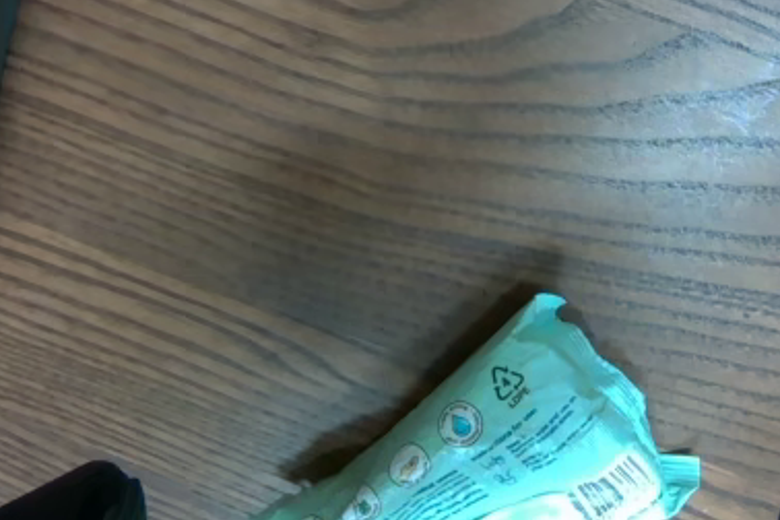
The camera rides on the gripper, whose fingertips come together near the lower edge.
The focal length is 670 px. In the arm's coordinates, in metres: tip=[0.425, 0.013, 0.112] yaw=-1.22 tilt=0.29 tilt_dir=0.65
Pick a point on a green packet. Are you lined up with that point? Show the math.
Green packet: pixel (516, 477)
Where the gripper would land: (485, 306)
Offset right in the image ≈ 0.012 m
Offset up in the image ≈ -0.044 m
Image right, in the arm's axes = (cos(yaw), sin(yaw)) = (cos(-1.22), sin(-1.22)) = (0.344, -0.939)
Image up, in the arm's axes = (-sin(yaw), cos(yaw)) = (0.939, 0.344)
Move = offset right × image right + offset up × image up = 0.012 × (0.344, -0.939) + (-0.044) × (0.939, 0.344) = (-0.037, -0.026) m
New position = tip + move = (0.425, 0.013) + (-0.037, -0.026) = (0.388, -0.013) m
Length of the move = √((-0.037)² + (-0.026)²) = 0.045 m
Lined up (within 0.02 m)? 0.045 ≥ 0.02, so no
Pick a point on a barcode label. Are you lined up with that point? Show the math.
Barcode label: pixel (622, 492)
Where the gripper would land: (485, 306)
Offset right in the image ≈ 0.043 m
Offset up in the image ≈ -0.050 m
Image right, in the arm's axes = (cos(yaw), sin(yaw)) = (cos(-1.22), sin(-1.22)) = (0.344, -0.939)
Image up, in the arm's axes = (-sin(yaw), cos(yaw)) = (0.939, 0.344)
Move = offset right × image right + offset up × image up = 0.043 × (0.344, -0.939) + (-0.050) × (0.939, 0.344) = (-0.032, -0.058) m
New position = tip + move = (0.425, 0.013) + (-0.032, -0.058) = (0.393, -0.045) m
Length of the move = √((-0.032)² + (-0.058)²) = 0.066 m
Lined up (within 0.02 m)? 0.066 ≥ 0.02, so no
